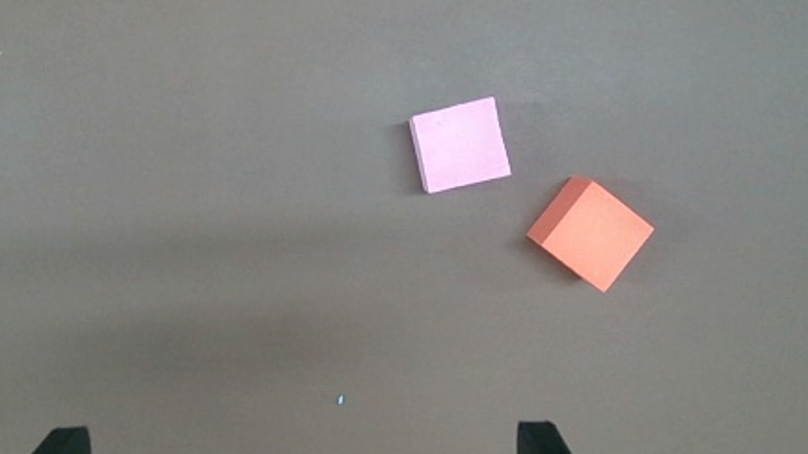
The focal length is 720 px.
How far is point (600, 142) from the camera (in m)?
0.592
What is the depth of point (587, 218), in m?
0.536
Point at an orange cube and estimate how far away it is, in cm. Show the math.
Position in the image: (591, 235)
Edge pixels: (564, 264), (617, 197)
Size in the image = sqrt((617 - 564)^2 + (264 - 197)^2) = 85 px
Physical size: about 6.4 cm
Distance from the camera = focal length * physical size / size in the image = 720 * 6.4 / 85 = 54.2 cm
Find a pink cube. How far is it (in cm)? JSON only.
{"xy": [462, 146], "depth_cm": 54.0}
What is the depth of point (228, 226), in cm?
60.8
